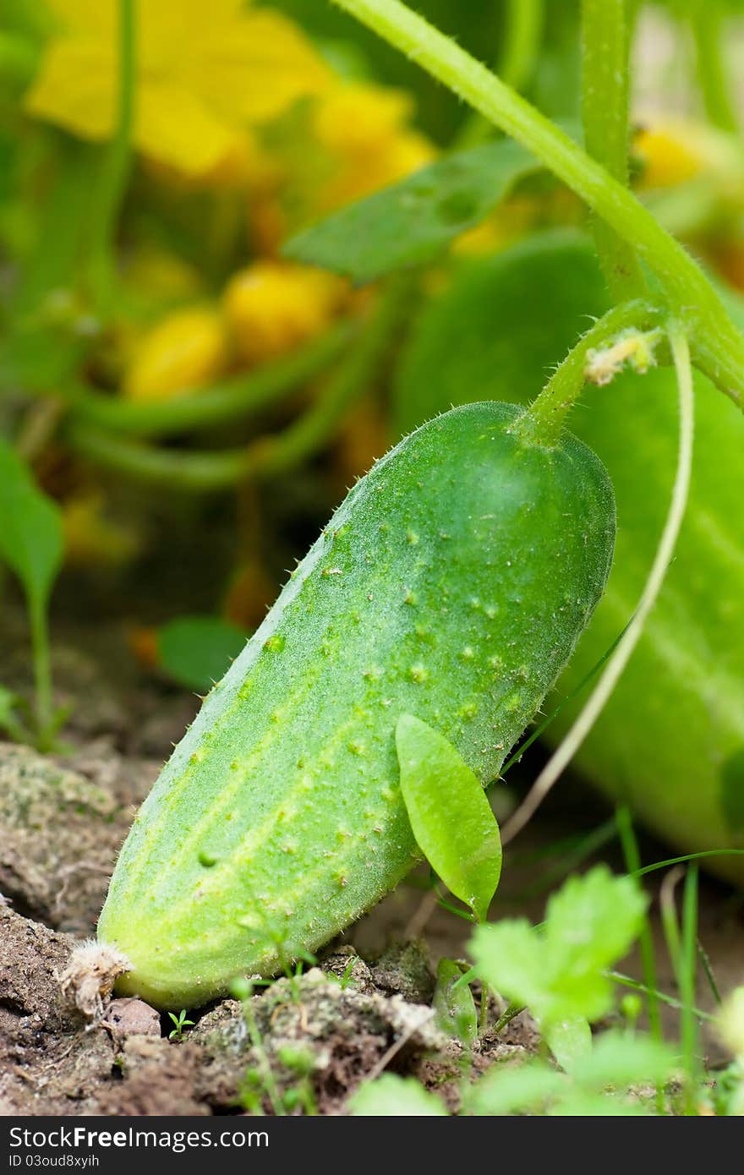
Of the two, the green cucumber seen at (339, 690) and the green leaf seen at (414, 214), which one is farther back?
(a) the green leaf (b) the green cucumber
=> (a)
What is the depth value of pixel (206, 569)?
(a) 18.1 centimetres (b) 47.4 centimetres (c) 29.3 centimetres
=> (b)
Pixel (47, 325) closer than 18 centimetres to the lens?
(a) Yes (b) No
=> (b)
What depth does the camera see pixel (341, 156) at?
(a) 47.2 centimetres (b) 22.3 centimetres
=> (a)
